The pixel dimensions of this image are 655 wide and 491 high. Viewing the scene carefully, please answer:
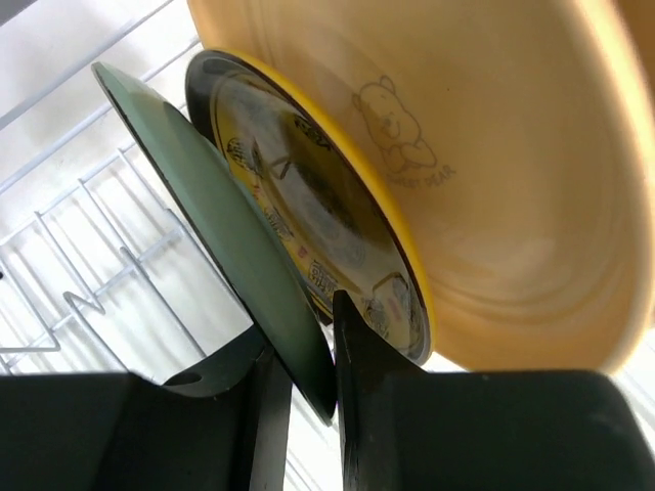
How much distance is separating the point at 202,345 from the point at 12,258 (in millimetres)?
133

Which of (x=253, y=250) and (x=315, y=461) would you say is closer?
(x=253, y=250)

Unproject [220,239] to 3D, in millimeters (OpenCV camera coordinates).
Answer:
(-23, -2, 87)

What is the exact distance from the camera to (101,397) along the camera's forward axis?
0.033 m

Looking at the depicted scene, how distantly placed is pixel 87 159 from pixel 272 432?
24.7 cm

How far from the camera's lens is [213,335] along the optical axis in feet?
0.802

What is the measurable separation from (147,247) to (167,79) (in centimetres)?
11.2

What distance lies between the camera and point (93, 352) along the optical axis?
0.800 feet

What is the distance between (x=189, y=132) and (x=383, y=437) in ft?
0.280

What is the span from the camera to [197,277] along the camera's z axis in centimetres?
24.9

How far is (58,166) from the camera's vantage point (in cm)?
25.9

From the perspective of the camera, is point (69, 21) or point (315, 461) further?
point (69, 21)

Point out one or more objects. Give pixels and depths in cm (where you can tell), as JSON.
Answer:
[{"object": "dish rack", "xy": [61, 256], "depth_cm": 25.1}, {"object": "pale yellow plate", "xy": [491, 153]}, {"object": "dark plate", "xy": [307, 215]}, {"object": "green plate", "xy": [205, 206], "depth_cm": 8.8}]

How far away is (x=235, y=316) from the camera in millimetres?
246

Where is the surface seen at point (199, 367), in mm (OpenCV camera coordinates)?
(-26, 24, 82)

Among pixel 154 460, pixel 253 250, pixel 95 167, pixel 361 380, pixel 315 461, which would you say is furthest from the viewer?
pixel 95 167

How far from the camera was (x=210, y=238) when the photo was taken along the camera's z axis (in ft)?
0.280

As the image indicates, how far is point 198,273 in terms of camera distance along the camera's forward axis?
249mm
